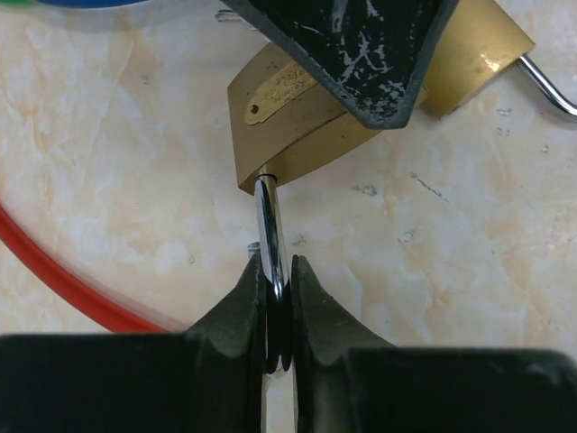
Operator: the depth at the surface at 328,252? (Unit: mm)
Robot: 173 mm
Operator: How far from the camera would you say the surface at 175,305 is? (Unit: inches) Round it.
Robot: 8 in
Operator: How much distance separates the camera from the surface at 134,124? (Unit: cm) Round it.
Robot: 21 cm
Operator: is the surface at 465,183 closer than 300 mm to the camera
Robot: Yes
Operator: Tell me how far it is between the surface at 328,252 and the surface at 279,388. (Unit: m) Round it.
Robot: 0.08 m
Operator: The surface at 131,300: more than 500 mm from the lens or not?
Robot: No
